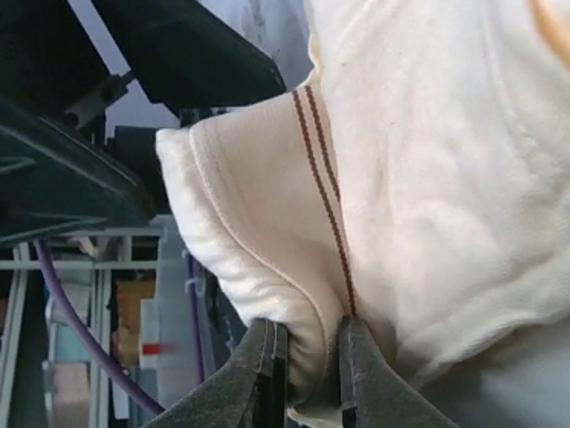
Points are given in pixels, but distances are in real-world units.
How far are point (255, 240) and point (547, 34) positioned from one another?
0.09 m

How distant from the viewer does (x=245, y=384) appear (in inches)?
3.82

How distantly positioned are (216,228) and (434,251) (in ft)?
0.20

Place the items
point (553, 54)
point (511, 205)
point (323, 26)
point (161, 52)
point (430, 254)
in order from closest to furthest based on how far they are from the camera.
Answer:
point (553, 54) < point (511, 205) < point (430, 254) < point (323, 26) < point (161, 52)

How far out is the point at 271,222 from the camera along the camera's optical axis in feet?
0.48

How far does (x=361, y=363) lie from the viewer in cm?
10.5

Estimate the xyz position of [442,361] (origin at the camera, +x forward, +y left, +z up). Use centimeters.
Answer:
(11.5, -3.1, -2.9)

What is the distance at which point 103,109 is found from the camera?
0.25m

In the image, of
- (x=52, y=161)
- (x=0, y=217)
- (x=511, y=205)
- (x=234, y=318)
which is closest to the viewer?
(x=511, y=205)

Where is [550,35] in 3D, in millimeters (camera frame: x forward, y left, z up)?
(60, -27, 18)

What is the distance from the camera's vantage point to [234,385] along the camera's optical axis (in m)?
0.10

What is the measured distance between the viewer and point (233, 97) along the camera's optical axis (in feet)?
0.73

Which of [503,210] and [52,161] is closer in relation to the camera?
[503,210]

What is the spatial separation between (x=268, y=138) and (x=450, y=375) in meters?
0.07

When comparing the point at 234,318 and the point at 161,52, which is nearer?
the point at 161,52

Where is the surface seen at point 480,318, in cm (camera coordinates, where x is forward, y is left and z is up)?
(9.8, -3.3, -1.8)

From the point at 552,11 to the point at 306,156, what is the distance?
92mm

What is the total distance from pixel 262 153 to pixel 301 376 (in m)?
0.06

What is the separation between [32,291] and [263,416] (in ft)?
10.05

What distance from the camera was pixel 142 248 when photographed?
2820 millimetres

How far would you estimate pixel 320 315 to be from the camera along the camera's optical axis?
13.5 centimetres

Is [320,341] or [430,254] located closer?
[430,254]

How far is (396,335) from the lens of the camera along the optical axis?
0.413ft
